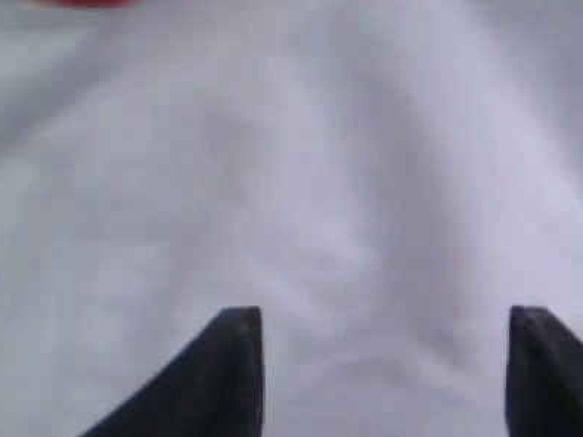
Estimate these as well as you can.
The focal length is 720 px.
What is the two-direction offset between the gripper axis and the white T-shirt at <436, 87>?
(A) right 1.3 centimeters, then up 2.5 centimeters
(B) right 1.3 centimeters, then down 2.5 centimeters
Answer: A
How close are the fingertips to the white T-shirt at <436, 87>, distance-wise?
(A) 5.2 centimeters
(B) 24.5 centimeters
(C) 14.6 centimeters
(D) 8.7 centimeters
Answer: D
